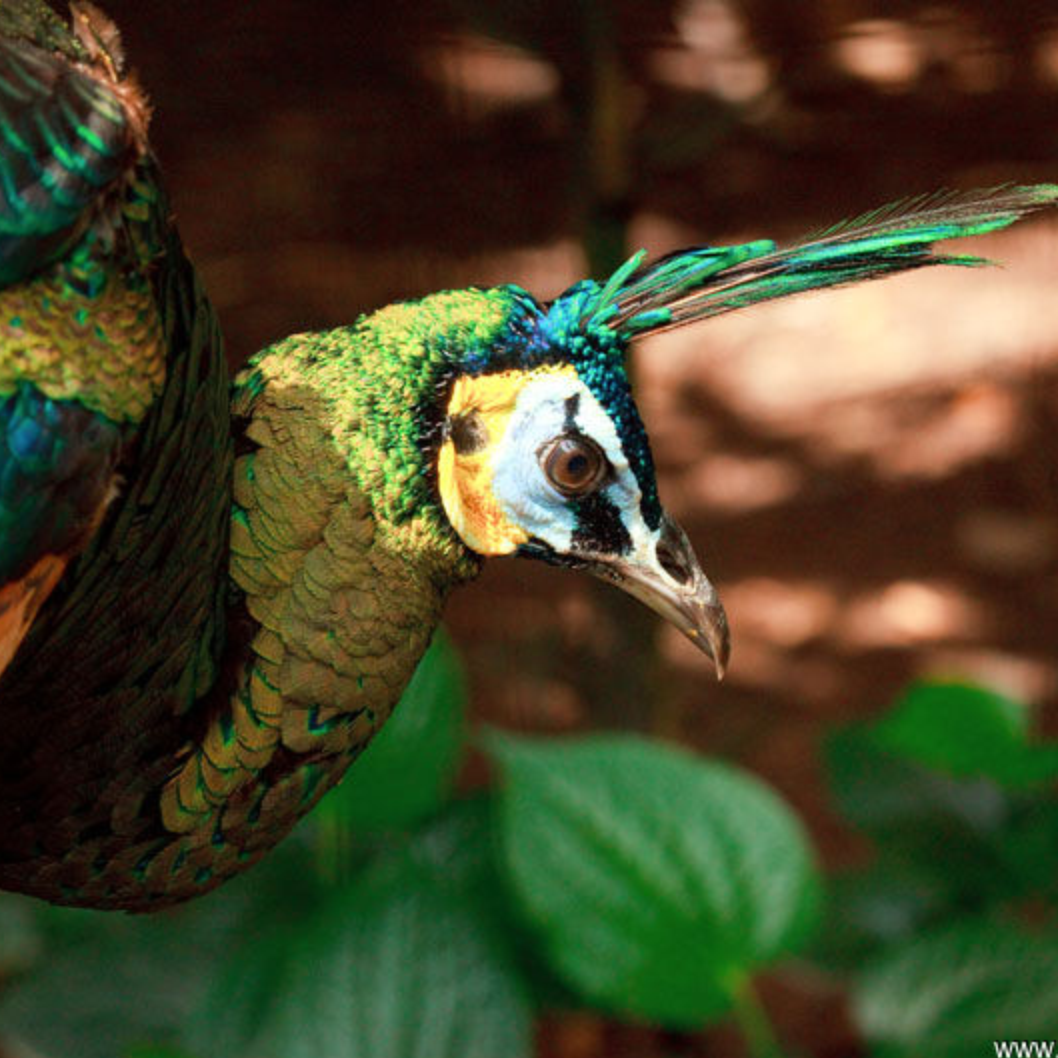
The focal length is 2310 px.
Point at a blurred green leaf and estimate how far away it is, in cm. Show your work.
Pixel: (651, 873)
Opposite edges: (491, 749), (783, 953)
Size in pixels = √((783 - 491)² + (953 - 749)²) = 356 px
Real size ≈ 8.5 cm
Depth = focal length × real size / size in pixels = 2310 × 8.5 / 356 = 55.2 cm
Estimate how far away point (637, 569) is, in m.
0.345
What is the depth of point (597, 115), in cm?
57.4
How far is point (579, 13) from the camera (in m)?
0.542
